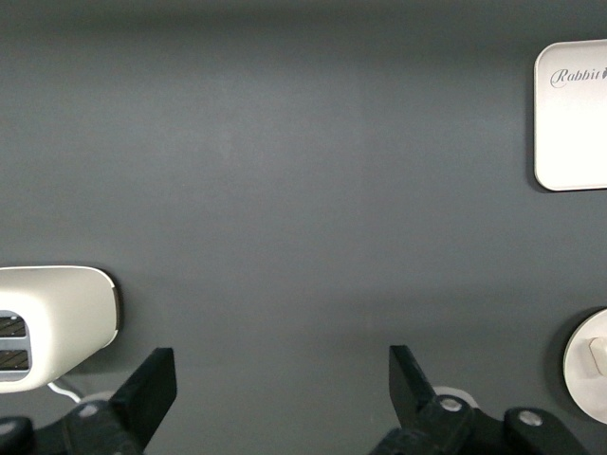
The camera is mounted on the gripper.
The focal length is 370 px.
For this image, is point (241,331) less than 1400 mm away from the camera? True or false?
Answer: True.
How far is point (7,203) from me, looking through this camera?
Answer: Approx. 585 mm.
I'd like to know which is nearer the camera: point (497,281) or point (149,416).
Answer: Point (149,416).
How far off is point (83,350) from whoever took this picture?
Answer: Approx. 506 mm.
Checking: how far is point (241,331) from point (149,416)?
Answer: Approx. 487 mm.
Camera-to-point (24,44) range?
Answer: Approx. 563 mm.
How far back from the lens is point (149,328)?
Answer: Approx. 602 mm.
